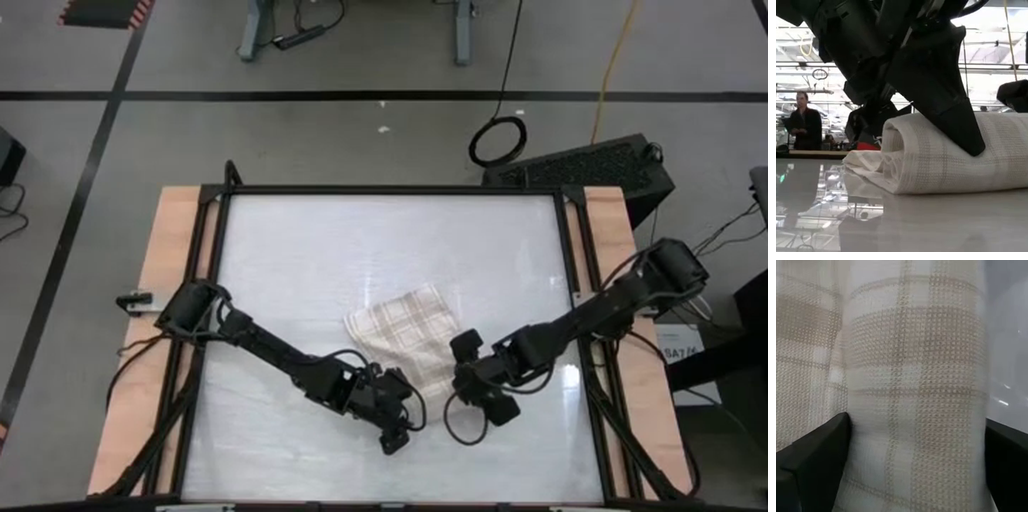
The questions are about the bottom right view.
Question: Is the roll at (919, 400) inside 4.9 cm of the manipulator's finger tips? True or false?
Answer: true

